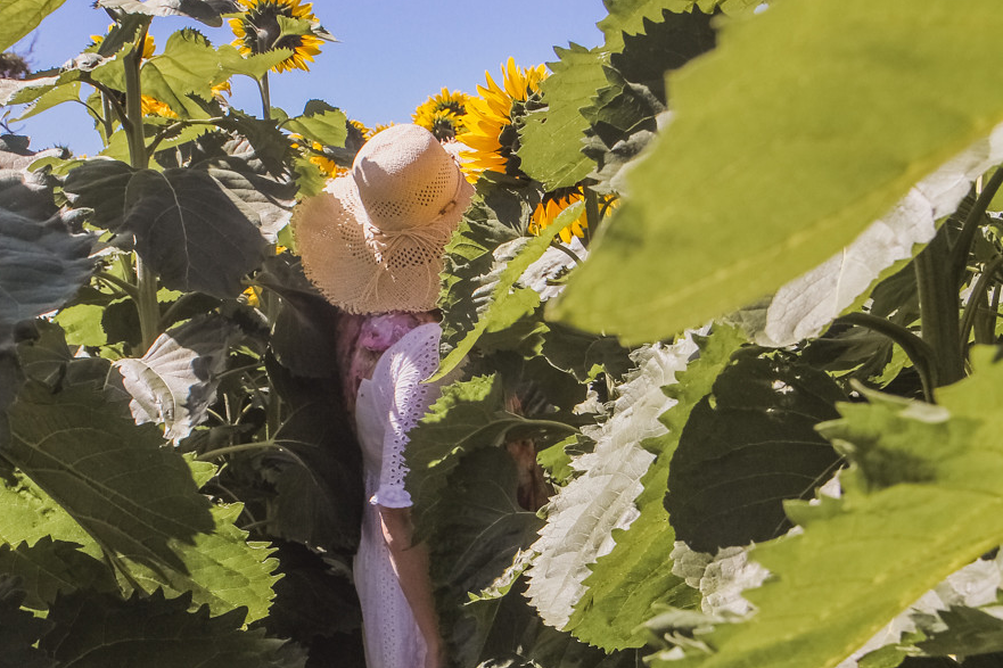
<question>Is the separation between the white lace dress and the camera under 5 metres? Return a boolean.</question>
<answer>True</answer>
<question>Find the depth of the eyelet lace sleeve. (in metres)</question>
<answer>3.11 metres.</answer>
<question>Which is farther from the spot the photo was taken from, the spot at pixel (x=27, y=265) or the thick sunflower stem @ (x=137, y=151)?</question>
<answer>The thick sunflower stem @ (x=137, y=151).</answer>
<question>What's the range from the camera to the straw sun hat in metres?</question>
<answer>3.26 metres.</answer>
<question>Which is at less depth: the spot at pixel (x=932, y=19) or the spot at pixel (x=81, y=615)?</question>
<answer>The spot at pixel (x=932, y=19).</answer>
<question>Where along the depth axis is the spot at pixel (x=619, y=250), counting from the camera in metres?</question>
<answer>1.10 metres.</answer>
